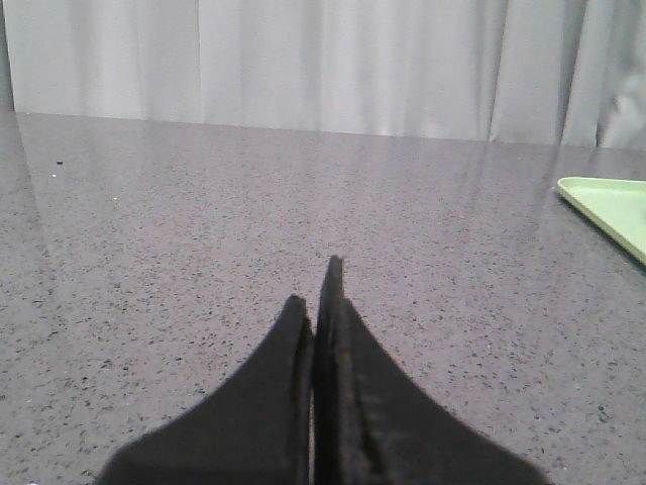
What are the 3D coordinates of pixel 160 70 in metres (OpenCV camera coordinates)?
(-0.242, -0.222, 0.739)

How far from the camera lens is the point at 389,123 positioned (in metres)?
0.76

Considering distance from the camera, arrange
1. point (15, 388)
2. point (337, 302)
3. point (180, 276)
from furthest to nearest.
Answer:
1. point (180, 276)
2. point (15, 388)
3. point (337, 302)

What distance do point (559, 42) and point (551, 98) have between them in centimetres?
7.7

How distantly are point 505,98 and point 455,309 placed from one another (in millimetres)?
525

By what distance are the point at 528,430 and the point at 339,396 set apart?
17.3cm

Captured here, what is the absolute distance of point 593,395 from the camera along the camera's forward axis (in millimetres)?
241

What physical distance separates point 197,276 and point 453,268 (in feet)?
0.59

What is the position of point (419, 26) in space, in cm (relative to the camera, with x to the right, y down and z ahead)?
(13.6, -27.5, 70.9)

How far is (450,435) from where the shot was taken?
6.6cm

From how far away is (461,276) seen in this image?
34.7cm

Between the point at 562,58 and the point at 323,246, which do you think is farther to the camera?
the point at 562,58

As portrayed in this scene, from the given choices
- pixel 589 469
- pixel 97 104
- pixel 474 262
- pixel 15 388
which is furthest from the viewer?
pixel 97 104

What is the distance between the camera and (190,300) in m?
0.30

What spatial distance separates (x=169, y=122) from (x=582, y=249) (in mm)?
601

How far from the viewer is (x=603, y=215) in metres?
0.47

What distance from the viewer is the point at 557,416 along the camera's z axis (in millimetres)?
226

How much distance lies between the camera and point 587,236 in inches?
16.79

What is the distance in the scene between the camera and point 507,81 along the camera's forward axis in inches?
28.62

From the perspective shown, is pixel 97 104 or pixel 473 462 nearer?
pixel 473 462

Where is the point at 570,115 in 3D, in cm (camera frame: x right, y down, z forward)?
(36.9, -15.6, 74.6)

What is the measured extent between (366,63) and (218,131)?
0.24 m
